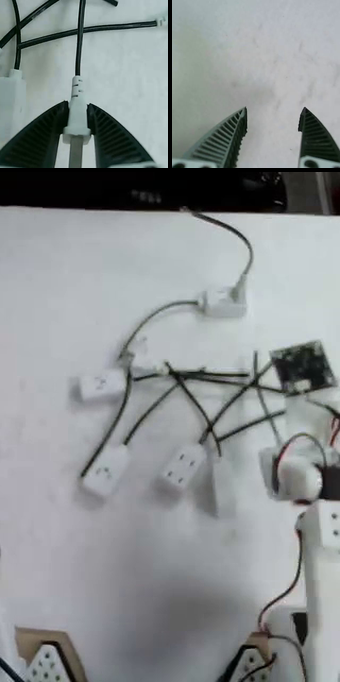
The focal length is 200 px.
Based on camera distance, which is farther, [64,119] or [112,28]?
[112,28]

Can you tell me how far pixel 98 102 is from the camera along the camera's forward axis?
184mm

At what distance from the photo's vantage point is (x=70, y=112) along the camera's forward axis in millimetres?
125

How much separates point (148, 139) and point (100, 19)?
12.2 cm

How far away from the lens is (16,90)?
15.1 cm

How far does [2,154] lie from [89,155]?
109 mm

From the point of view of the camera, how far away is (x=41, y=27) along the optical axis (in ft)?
0.592

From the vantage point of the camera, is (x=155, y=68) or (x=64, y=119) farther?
(x=155, y=68)

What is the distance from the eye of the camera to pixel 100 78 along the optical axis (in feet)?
0.606

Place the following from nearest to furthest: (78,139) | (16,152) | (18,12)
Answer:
(16,152), (78,139), (18,12)

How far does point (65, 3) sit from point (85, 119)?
0.379 feet

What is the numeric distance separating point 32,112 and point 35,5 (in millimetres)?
95

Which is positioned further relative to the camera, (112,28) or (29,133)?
(112,28)

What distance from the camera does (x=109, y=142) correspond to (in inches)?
3.78

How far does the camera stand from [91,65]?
0.184 metres

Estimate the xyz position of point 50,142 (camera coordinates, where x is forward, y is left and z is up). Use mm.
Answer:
(98, 16, -29)

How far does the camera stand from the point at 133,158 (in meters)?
0.084

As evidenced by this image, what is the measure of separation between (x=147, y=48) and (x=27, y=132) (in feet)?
0.459

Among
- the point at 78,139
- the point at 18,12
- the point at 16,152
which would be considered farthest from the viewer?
the point at 18,12

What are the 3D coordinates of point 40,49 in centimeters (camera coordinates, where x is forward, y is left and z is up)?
(18.0, 3.9, 3.1)

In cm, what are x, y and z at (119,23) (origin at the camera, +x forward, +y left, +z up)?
(18.8, -3.4, 5.7)

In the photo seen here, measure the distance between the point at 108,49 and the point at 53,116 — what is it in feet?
0.317

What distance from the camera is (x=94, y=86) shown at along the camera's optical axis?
0.184 m
